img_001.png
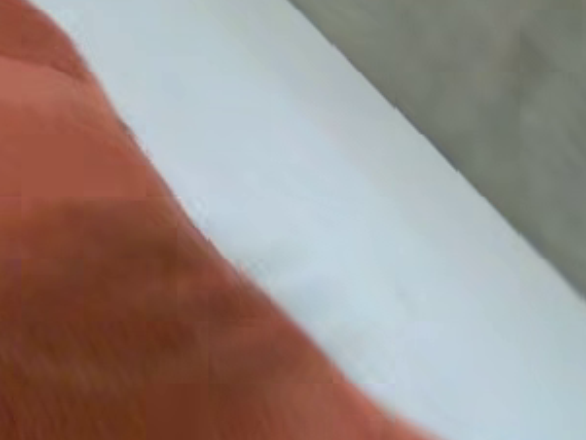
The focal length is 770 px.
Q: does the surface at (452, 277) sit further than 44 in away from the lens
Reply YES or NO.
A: NO
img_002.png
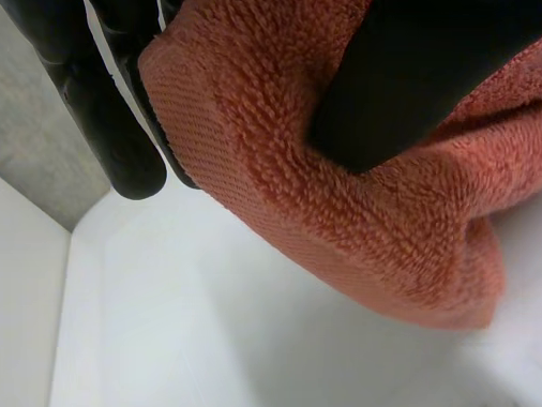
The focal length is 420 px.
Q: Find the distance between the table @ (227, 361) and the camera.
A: 10.4 in
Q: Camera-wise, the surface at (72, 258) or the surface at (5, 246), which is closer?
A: the surface at (5, 246)
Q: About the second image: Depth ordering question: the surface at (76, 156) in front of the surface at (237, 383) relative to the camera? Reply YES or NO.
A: NO
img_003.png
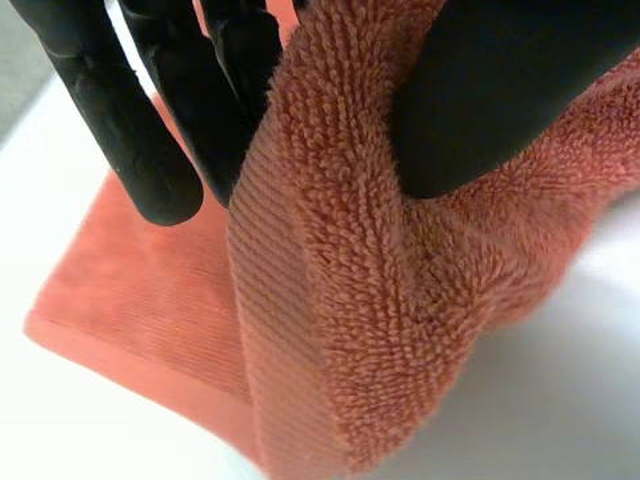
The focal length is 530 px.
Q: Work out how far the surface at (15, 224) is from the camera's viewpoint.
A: 17.5 in
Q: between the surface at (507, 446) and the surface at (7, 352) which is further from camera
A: the surface at (7, 352)
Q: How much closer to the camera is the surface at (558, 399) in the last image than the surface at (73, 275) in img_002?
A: 13.9 in
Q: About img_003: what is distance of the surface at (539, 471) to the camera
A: 6.2 in
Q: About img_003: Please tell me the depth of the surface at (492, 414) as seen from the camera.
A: 6.7 in
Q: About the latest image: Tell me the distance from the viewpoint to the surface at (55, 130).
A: 19.7 in
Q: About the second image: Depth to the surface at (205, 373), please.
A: 10.6 in
